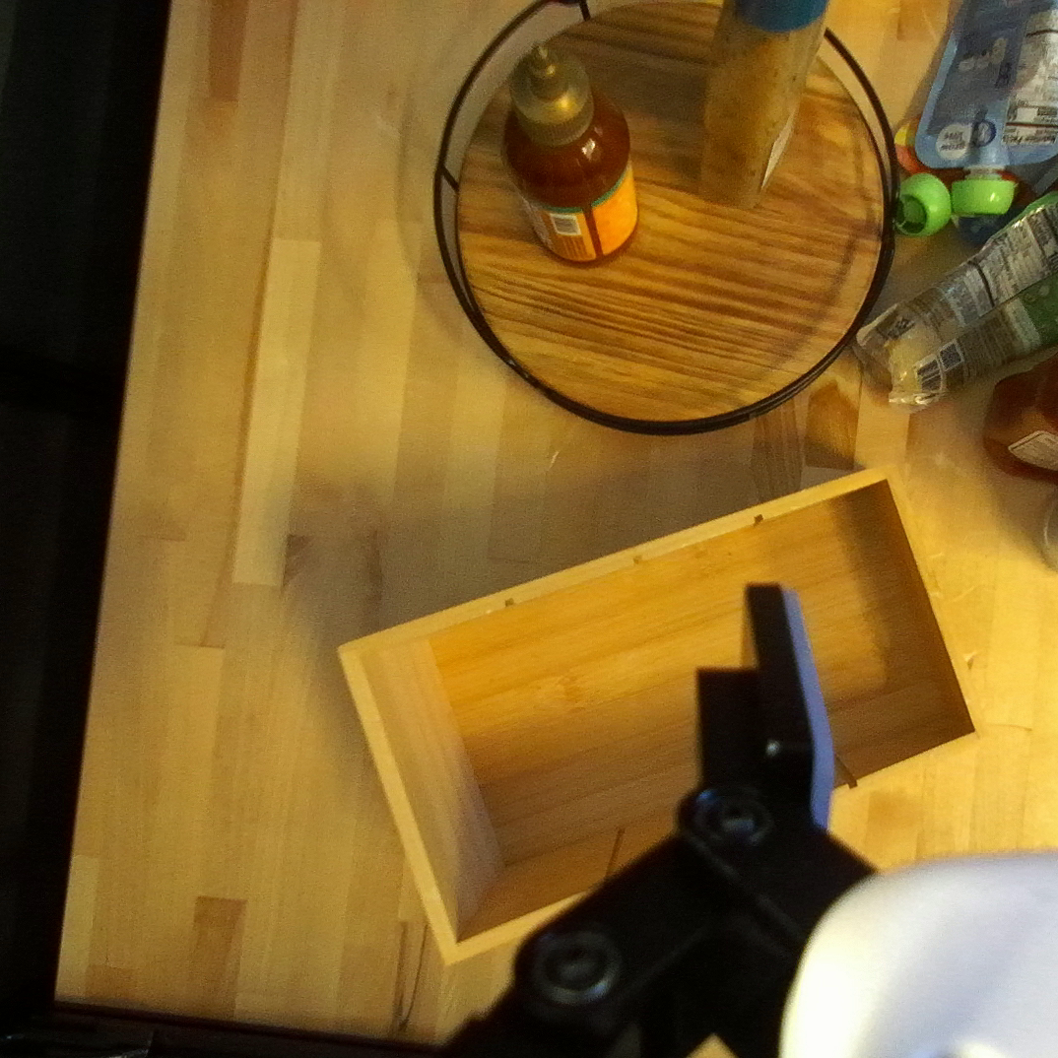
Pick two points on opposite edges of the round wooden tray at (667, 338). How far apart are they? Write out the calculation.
Physical size ~ 24.1 cm
Edge pixels: (436, 217), (888, 217)
Apparent size = 888 - 436 = 452 px
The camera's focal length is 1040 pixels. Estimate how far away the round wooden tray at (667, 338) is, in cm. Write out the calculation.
Distance = focal length * physical size / apparent size = 1040 * 24.1 / 452 = 55.5 cm
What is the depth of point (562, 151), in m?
0.425
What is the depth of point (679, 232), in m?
0.551
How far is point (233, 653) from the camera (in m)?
0.578
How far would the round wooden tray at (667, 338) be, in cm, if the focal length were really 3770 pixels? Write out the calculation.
Distance = focal length * physical size / apparent size = 3770 * 24.1 / 452 = 201.0 cm
